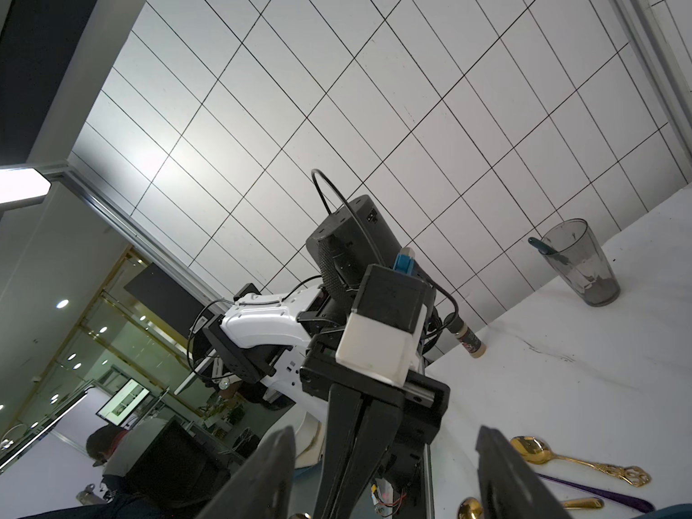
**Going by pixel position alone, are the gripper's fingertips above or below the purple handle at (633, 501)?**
above

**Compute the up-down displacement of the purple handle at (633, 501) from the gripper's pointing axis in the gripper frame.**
27.4 centimeters down

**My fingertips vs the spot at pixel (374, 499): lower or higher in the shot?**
higher

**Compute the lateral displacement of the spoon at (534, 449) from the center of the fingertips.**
21.5 centimeters to the right

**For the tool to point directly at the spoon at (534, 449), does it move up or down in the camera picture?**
down

